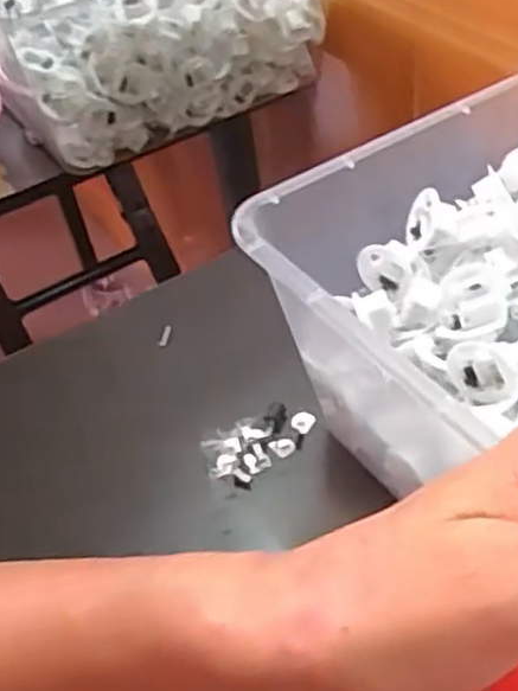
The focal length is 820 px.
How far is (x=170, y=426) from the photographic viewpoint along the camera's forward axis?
512 millimetres

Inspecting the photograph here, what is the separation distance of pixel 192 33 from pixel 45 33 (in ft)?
0.353

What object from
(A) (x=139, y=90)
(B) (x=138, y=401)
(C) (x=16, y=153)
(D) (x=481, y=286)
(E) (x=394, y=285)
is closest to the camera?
(D) (x=481, y=286)

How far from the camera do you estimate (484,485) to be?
0.181 metres

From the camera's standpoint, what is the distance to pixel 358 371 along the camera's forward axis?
0.406 m

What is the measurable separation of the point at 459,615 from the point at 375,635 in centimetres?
1.9

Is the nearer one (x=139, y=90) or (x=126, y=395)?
(x=126, y=395)

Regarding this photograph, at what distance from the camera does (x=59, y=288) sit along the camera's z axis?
84.7cm

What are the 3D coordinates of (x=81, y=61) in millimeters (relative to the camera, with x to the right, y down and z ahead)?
(-131, -213, 626)

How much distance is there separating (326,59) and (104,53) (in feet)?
0.789

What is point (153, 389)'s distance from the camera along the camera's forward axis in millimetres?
517

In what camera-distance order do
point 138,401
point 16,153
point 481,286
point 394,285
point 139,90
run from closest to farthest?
1. point 481,286
2. point 394,285
3. point 138,401
4. point 139,90
5. point 16,153

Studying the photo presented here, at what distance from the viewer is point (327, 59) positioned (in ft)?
2.535

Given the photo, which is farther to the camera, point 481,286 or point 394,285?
point 394,285

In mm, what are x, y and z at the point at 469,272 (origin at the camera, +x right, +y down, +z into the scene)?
(100, -35, 378)

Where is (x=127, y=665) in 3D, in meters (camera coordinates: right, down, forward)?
(-0.036, 0.090, 0.239)

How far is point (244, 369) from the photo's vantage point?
509 mm

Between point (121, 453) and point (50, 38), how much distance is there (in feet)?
1.057

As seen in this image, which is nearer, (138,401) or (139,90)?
(138,401)

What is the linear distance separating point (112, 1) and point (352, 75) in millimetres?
245

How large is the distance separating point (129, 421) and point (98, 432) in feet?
0.064

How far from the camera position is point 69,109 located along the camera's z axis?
63.3cm

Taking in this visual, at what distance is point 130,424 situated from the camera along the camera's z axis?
0.518 metres
